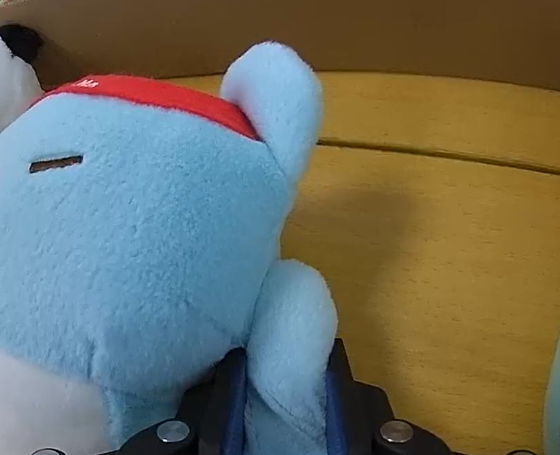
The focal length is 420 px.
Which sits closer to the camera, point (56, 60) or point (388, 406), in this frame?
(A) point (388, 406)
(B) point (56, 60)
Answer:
A
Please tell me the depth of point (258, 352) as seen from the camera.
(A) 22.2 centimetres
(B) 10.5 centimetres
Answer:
B
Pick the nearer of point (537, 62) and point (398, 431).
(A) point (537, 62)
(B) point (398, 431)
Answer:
B
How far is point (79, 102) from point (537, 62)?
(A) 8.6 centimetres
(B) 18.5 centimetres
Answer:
B
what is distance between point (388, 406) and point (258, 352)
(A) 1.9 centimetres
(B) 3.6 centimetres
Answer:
B
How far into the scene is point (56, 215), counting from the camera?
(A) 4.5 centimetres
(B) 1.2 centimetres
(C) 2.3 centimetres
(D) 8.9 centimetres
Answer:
D
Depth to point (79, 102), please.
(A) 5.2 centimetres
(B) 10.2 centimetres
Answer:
B
